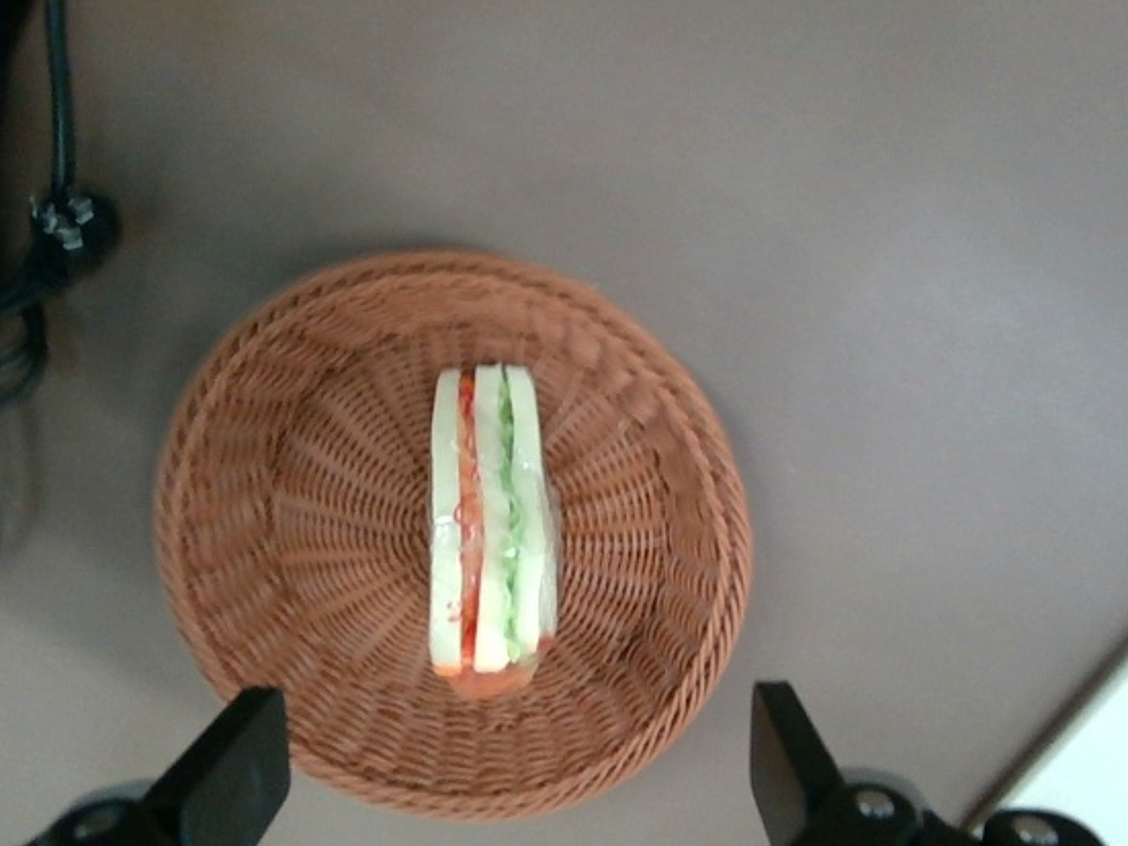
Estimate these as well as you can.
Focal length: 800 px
the basket at x=291, y=527 measured width	0.291 m
the basket at x=291, y=527 or the sandwich at x=490, y=527 farther away	the basket
